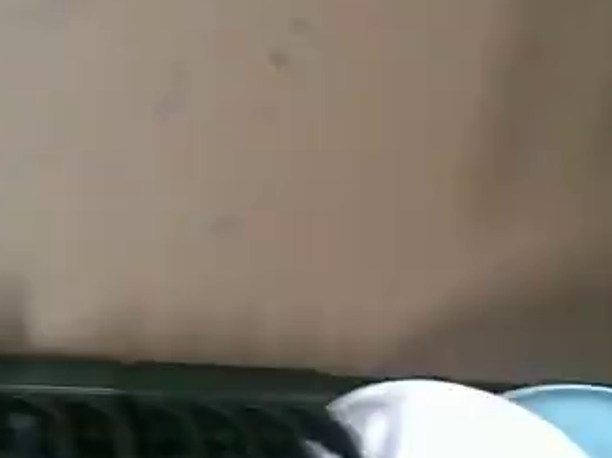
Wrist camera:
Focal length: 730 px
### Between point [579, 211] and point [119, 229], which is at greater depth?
Point [579, 211].

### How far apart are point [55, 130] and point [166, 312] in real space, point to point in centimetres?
It's about 9.3 centimeters.

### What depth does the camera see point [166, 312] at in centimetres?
The depth is 33.8 centimeters.

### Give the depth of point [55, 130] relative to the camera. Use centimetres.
Depth: 30.5 centimeters.

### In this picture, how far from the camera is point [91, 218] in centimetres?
About 31.8 centimeters.

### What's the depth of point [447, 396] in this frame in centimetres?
31.8 centimeters, roughly.

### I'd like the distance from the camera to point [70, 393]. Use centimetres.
Its depth is about 30.8 centimeters.

